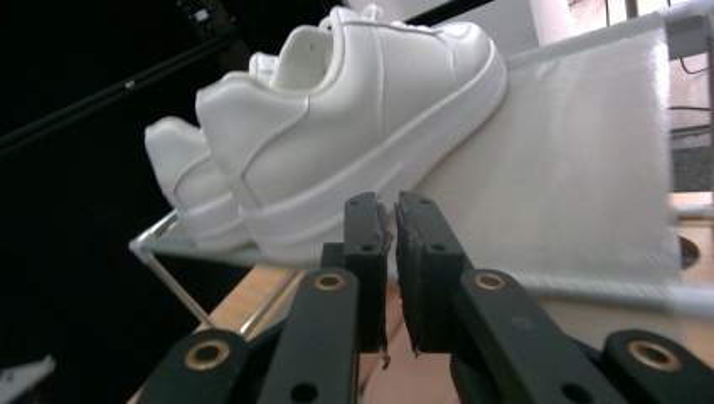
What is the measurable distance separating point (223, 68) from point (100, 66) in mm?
408

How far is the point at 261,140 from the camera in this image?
19.4 centimetres

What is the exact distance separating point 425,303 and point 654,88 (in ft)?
0.741

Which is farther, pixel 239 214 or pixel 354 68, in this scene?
pixel 239 214

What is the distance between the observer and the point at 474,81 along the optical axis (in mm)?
241

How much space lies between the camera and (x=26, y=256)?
975mm

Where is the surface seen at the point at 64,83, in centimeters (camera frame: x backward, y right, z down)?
(-100.6, -80.7, -32.7)

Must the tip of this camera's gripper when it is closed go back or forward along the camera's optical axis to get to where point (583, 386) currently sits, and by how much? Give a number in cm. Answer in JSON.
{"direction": "back", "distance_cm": 6.6}

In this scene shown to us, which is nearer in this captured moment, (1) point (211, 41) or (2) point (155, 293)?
(2) point (155, 293)

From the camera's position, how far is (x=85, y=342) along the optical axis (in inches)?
42.01

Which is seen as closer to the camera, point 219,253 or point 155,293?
point 219,253

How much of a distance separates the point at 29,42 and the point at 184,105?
1.341ft

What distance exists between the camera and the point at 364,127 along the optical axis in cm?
20.6

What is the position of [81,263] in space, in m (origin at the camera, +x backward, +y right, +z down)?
(-1.054, -0.796, 0.181)

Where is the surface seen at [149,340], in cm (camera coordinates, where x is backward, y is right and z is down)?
(-118.0, -67.2, 45.4)

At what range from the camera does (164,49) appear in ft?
3.971

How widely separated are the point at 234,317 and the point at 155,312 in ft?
2.701

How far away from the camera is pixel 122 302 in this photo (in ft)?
3.682

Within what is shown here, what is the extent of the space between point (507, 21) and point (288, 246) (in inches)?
61.43

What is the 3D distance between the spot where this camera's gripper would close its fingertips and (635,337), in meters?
0.068

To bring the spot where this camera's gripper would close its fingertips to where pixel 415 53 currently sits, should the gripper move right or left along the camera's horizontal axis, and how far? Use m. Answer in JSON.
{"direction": "right", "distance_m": 0.027}

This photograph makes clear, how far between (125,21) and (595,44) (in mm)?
1311

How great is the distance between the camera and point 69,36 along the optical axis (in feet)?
3.354

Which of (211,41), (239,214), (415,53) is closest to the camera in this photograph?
(415,53)

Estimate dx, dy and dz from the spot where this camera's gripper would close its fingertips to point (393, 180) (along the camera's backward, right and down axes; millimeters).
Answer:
(-105, 13, -19)

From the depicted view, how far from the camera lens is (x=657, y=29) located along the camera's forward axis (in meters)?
0.250

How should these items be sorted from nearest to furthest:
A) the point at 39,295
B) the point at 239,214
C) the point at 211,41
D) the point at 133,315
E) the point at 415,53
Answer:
1. the point at 415,53
2. the point at 239,214
3. the point at 39,295
4. the point at 133,315
5. the point at 211,41
